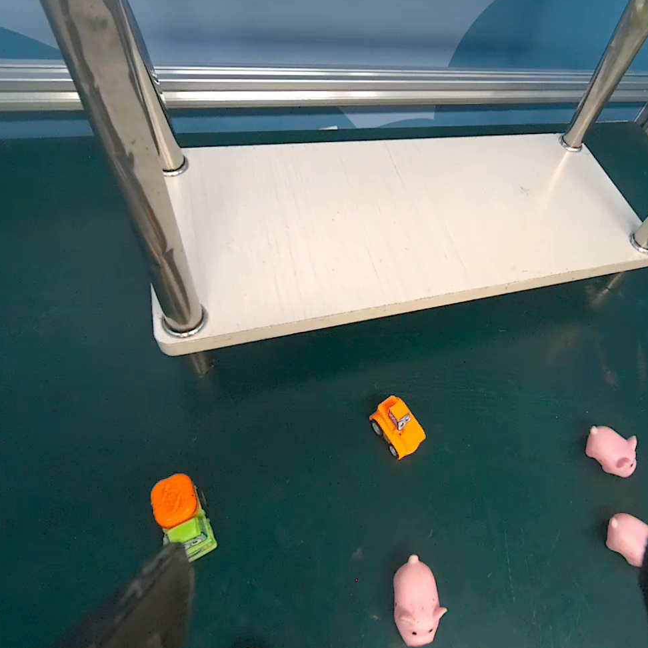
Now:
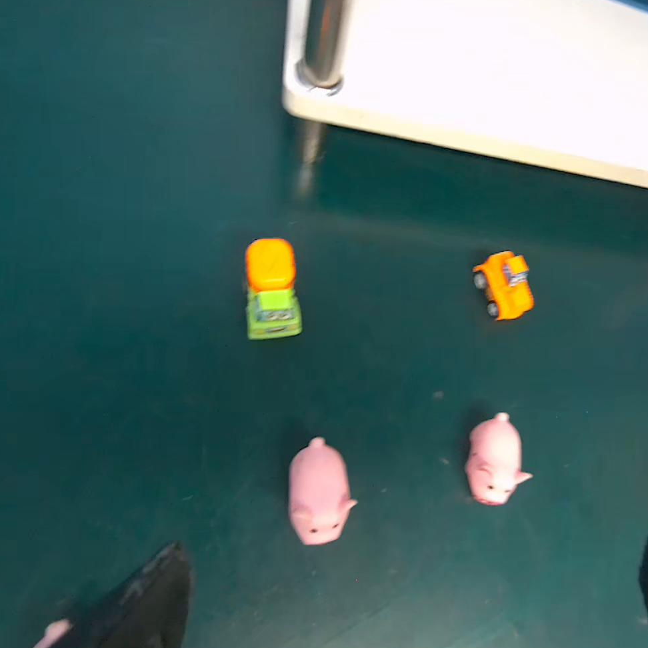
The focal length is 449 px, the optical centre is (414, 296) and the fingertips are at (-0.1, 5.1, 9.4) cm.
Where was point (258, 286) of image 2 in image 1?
[166, 525]
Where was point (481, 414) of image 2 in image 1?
[401, 556]
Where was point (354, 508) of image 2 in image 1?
out of view
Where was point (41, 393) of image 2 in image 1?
out of view
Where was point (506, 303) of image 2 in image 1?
[400, 443]
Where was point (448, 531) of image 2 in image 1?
out of view
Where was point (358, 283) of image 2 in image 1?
[265, 473]
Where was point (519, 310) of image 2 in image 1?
[414, 445]
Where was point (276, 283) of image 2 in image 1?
[182, 516]
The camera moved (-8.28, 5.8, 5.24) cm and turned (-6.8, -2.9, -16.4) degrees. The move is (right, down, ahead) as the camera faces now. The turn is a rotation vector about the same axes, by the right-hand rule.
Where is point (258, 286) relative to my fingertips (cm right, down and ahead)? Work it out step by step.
Match in image 1: (166, 525)
Lens distortion: small, but non-square pixels can throw off triangulation
Estimated depth ≈ 25.2 cm
Right of the camera = (x - centre x) * depth / focal length = (258 - 414) * 25.2 / 449 = -8.8 cm
Down from the camera = (y - centre y) * depth / focal length = (286 - 296) * 25.2 / 449 = -0.6 cm
From the fingertips = (right, down, depth) - fingertips = (-8.8, -0.6, 25.2) - (-0.1, 5.1, 9.4) = (-8.7, -5.7, 15.8) cm
Between the fingers? no
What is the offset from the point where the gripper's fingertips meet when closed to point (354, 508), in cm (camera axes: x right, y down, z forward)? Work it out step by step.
Match in image 1: out of view, so can't triangulate
Estimated depth ≈ 25.6 cm
Right of the camera ≈ -3.4 cm
Down from the camera ≈ 11.2 cm
From the fingertips = (right, down, depth) - fingertips = (-3.4, 11.2, 25.6) - (-0.1, 5.1, 9.4) = (-3.3, 6.1, 16.2) cm
Between the fingers? no
